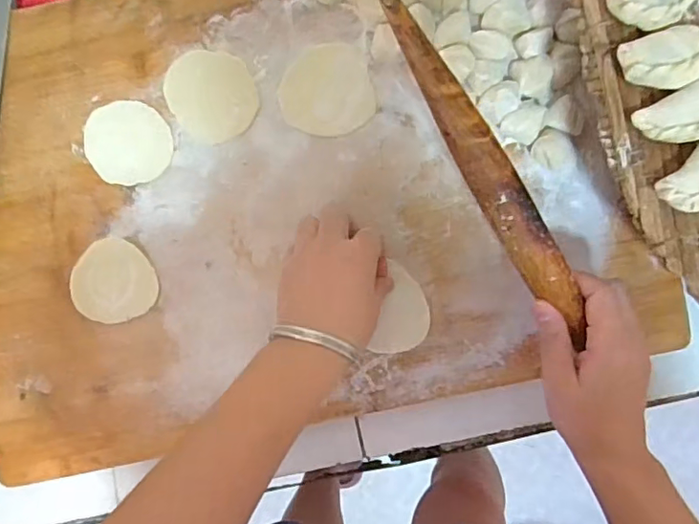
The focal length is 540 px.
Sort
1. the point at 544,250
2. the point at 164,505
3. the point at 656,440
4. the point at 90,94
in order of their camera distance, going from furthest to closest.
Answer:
the point at 656,440
the point at 90,94
the point at 544,250
the point at 164,505

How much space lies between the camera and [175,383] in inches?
16.93

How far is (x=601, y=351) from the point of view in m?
0.341

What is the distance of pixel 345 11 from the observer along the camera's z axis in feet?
1.350

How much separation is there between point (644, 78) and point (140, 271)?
0.370 meters

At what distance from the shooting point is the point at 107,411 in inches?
17.11

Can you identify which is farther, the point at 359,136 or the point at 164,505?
the point at 359,136

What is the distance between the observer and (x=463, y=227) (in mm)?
422

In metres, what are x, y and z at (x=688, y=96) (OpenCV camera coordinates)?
(0.192, -0.094, 0.306)

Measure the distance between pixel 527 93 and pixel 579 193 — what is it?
0.089m

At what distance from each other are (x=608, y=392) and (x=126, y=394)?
35.7 centimetres

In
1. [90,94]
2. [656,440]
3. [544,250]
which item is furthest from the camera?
[656,440]

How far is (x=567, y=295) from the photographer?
0.354 meters

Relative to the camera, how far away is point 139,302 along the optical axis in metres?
0.425

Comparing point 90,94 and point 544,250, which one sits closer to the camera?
point 544,250

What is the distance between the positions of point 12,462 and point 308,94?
0.377 metres

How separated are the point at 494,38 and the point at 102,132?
0.307 meters

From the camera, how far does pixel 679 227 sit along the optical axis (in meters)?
0.321

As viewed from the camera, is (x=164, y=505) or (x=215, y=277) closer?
(x=164, y=505)

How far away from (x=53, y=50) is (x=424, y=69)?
301 millimetres

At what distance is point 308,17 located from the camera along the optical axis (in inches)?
16.32

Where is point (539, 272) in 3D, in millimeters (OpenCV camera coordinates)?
(122, 7, 344)

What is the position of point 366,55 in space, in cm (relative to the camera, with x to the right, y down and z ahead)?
(1.3, -15.9, 41.4)
